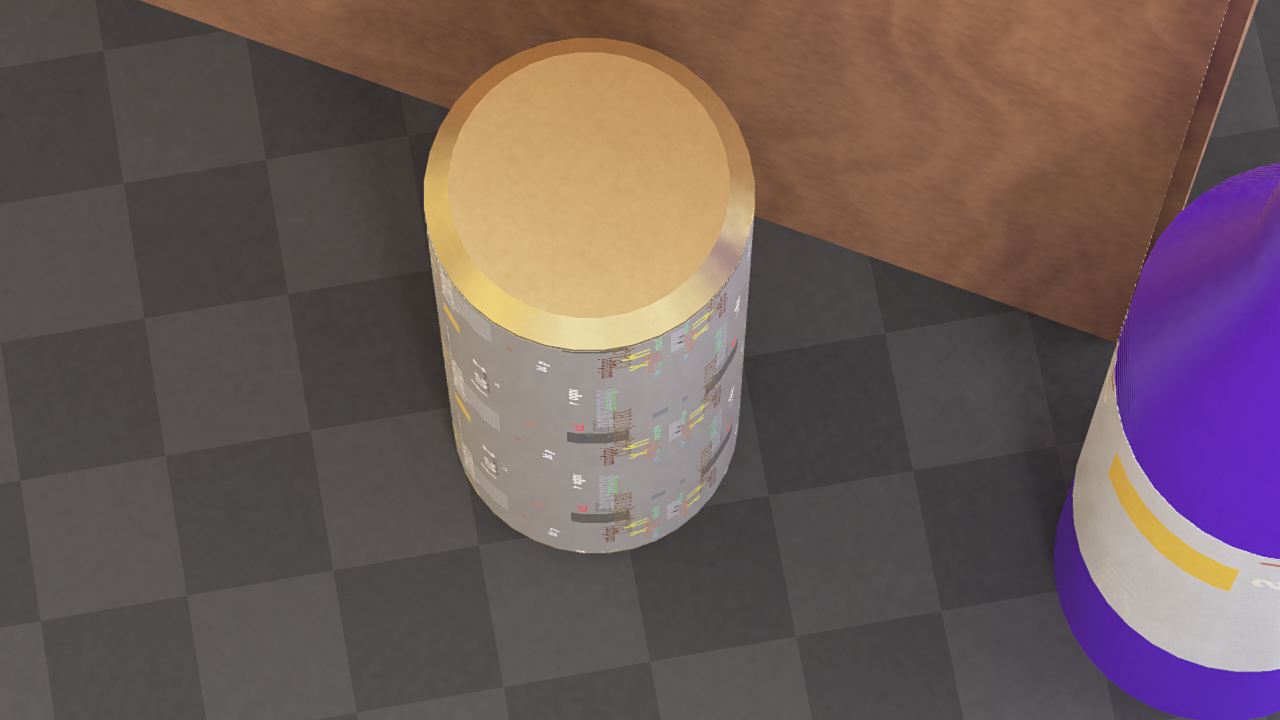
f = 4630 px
the can at 592,289 vs the spot at 678,621, which is further away
spot at 678,621
Range to the spot at 1238,66, in m?
0.886
What is the distance between the camera and the spot at 454,391, in m?
0.808
Tell me the distance between the spot at 599,77 and the can at 592,289. In m, please.
0.036
Measure the spot at 678,621 to the spot at 692,434, straight line. In m, please.
0.063
depth from camera for the spot at 519,385
In m, please.
0.760
